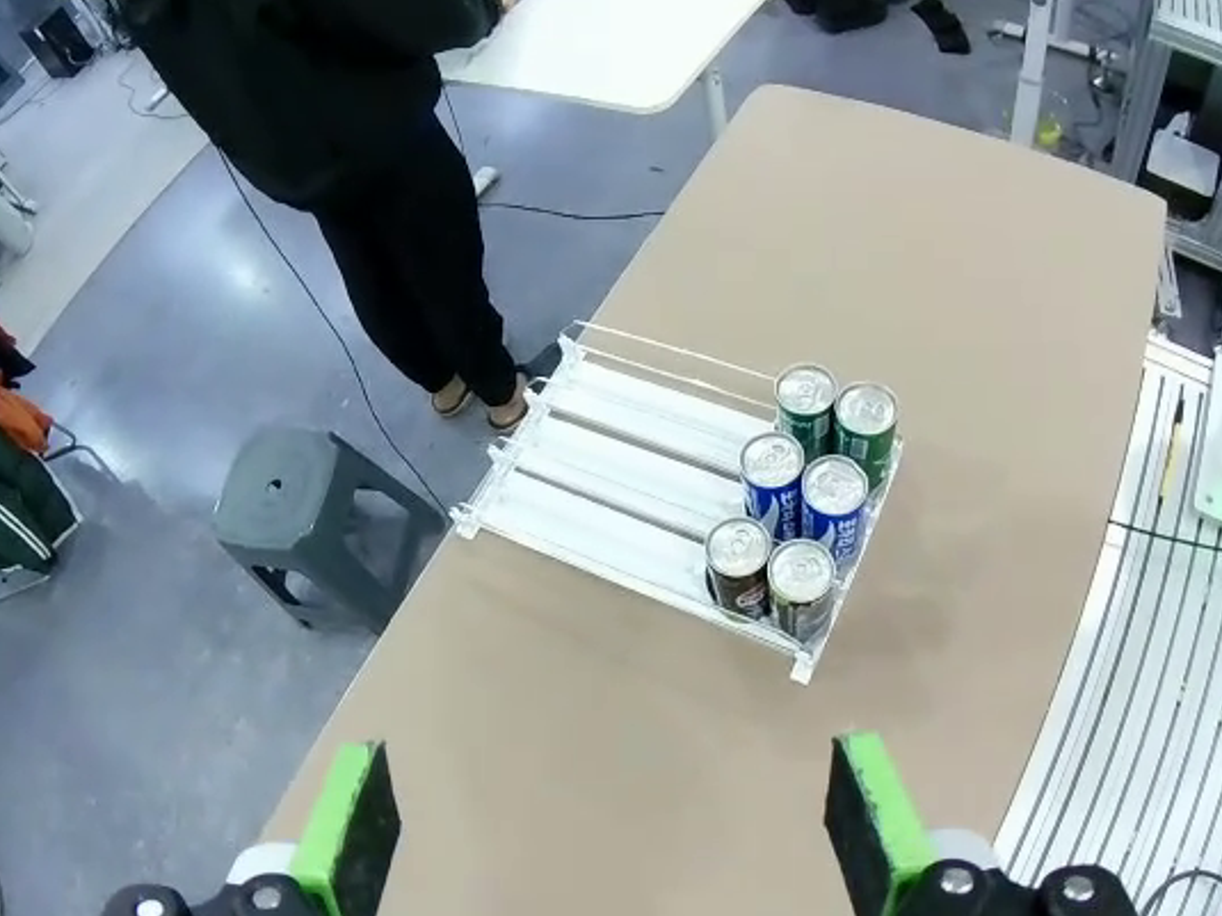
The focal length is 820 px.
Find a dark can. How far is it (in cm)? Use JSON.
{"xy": [738, 547], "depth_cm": 63.2}
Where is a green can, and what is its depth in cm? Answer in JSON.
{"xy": [866, 412], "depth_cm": 64.0}
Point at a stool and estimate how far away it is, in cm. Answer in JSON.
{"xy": [282, 515], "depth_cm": 147.4}
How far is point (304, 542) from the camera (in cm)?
145.2
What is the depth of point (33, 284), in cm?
288.1
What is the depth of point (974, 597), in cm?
69.5
